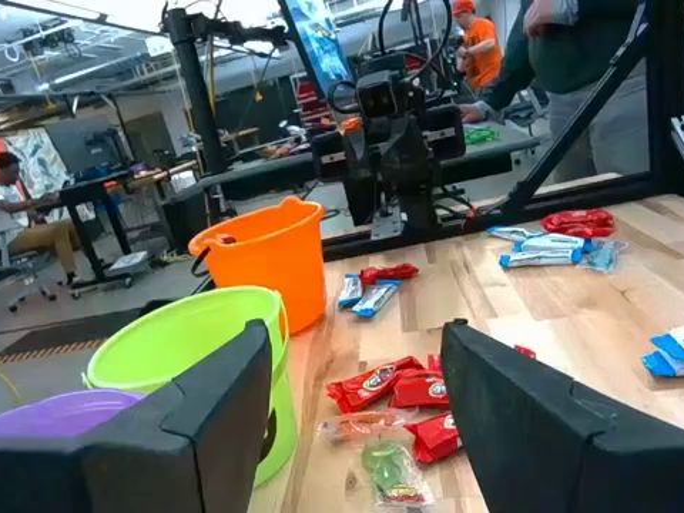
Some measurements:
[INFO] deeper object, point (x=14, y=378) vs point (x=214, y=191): point (x=14, y=378)
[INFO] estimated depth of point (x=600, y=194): 28.2 inches
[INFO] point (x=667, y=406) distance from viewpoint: 12.6 inches
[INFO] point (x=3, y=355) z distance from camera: 126.5 inches
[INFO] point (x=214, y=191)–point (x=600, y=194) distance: 33.0 inches
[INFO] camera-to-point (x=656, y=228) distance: 23.2 inches
